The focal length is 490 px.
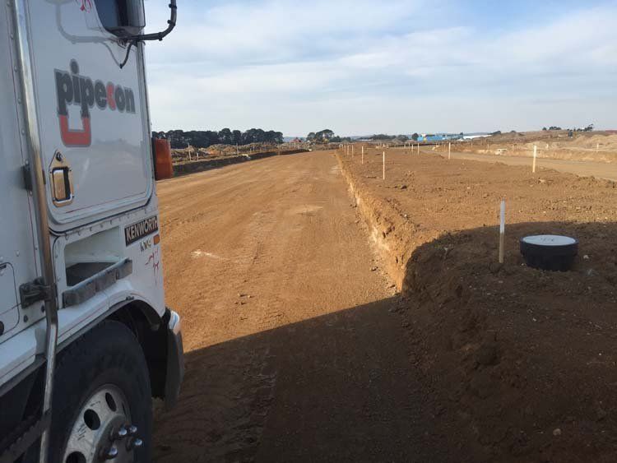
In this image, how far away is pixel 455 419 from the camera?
4312 millimetres

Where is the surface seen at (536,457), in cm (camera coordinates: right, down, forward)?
(157, 155, 338)

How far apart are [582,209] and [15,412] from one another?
12035mm

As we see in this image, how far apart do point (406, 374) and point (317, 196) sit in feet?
48.2

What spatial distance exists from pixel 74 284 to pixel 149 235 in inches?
38.0

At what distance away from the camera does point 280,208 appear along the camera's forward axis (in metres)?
16.6

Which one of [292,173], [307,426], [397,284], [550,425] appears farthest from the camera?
[292,173]

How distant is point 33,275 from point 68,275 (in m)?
0.55

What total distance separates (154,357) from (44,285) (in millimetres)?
1758

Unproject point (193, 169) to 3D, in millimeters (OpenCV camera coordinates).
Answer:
(-8969, -4822, 38438)

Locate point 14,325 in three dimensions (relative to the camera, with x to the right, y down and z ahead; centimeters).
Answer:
(-120, 38, 201)

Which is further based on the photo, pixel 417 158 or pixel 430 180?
pixel 417 158

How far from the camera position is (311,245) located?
1107cm

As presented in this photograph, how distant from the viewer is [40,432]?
6.55 feet

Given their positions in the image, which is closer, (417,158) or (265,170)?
(265,170)

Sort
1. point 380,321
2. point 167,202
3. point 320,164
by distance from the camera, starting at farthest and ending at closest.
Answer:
1. point 320,164
2. point 167,202
3. point 380,321

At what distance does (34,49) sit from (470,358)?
435 cm

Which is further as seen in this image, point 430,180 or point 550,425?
point 430,180

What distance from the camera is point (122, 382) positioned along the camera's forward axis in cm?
279

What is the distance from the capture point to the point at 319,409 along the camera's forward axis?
4559 mm

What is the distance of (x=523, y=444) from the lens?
3.55 metres

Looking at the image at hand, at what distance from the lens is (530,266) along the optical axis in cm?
640

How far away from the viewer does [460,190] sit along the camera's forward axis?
55.2 feet
